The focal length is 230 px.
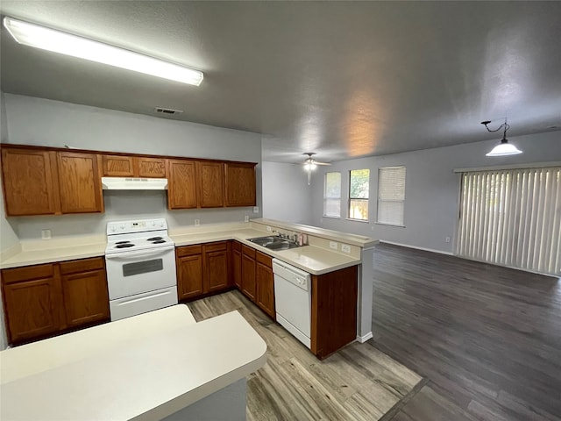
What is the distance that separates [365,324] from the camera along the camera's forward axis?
248 cm

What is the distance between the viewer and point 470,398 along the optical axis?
1811mm

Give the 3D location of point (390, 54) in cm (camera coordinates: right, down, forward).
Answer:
(90, -127, 186)

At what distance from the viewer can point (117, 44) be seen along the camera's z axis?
5.74 feet

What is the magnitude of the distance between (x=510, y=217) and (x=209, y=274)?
19.4 ft

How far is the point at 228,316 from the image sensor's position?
100 cm

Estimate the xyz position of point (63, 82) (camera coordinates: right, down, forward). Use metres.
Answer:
(-2.20, -1.30, 2.32)

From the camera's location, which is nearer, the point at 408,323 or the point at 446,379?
the point at 446,379

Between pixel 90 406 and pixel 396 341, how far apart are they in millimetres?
2745

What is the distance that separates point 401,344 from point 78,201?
160 inches

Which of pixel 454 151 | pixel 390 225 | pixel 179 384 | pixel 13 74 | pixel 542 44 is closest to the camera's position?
pixel 179 384

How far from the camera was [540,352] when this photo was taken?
2.30m

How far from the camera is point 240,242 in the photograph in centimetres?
342

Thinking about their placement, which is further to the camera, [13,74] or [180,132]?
[180,132]

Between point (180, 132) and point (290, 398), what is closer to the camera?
point (290, 398)

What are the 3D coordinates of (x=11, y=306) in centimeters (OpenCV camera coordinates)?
(-269, 96, 229)

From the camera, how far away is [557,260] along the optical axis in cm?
418

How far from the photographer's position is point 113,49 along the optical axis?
1.78m

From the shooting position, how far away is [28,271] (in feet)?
7.64

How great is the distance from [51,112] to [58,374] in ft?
11.4

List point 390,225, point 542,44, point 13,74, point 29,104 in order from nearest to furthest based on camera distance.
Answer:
1. point 542,44
2. point 13,74
3. point 29,104
4. point 390,225

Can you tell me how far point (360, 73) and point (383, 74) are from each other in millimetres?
233

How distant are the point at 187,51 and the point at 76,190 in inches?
86.8
